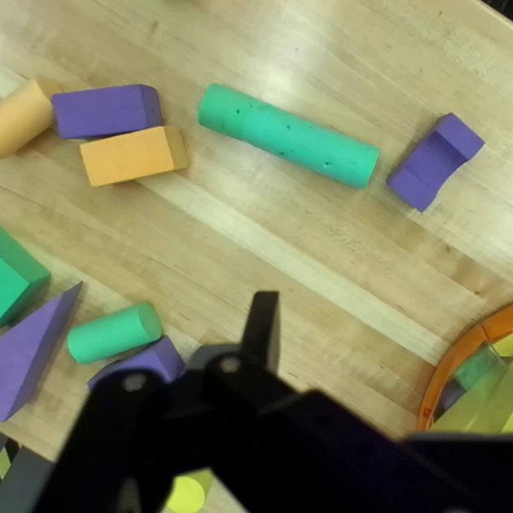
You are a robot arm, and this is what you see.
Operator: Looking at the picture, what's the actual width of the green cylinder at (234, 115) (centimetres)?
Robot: 3.7 centimetres
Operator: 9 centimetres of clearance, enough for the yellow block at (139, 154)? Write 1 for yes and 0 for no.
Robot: 1
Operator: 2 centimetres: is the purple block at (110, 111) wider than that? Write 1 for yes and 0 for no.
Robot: 1
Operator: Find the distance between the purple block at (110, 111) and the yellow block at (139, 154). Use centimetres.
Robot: 4.2 centimetres
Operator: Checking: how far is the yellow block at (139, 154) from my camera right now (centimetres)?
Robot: 44.8 centimetres
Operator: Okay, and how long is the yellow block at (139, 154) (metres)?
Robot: 0.086 metres
